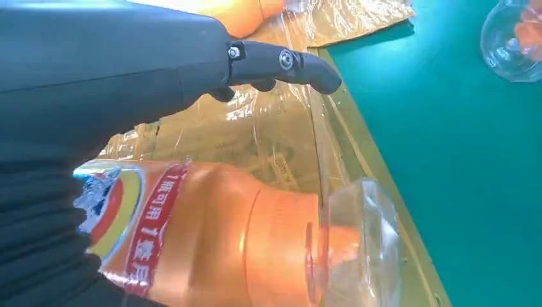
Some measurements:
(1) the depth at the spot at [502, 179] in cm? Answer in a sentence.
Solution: From where the picture was taken, the spot at [502, 179] is about 16.0 cm away.
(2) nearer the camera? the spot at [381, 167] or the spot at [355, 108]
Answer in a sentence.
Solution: Out of the spot at [381, 167] and the spot at [355, 108], closest to the camera is the spot at [381, 167].
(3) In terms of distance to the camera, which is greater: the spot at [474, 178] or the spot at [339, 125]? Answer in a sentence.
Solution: Of the pair the spot at [474, 178] and the spot at [339, 125], the one farther out is the spot at [339, 125].
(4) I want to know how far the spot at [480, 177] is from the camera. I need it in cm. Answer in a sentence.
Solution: From the lens, the spot at [480, 177] is about 16.4 cm away.
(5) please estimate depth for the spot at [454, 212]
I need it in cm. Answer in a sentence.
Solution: Relative to the camera, the spot at [454, 212] sits at a depth of 15.6 cm.
